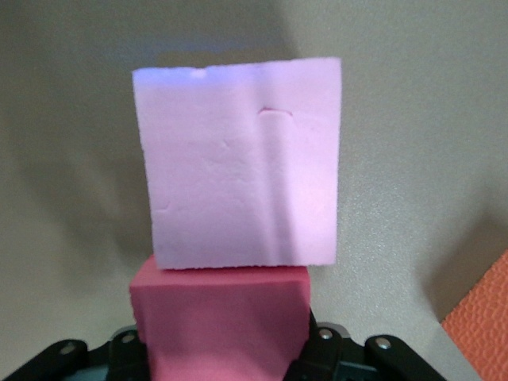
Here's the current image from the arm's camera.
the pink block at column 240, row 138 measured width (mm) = 58
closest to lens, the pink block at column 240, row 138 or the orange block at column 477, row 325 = pink block
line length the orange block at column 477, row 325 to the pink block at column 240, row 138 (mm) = 146
